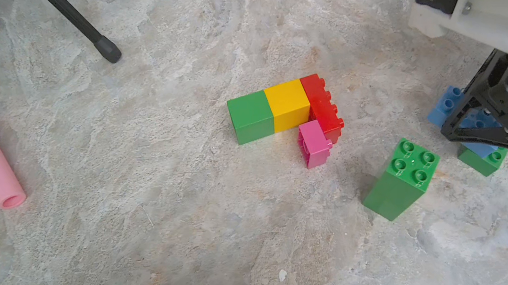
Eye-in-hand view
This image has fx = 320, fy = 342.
Input: If you packed items into a bag while scanning the picture left to right, would the yellow brick near (288,101) go in after the green brick near (402,183)?
Output: no
Input: Would denying that the yellow brick near (288,101) is to the right of the green brick near (402,183) be a mistake?
Output: no
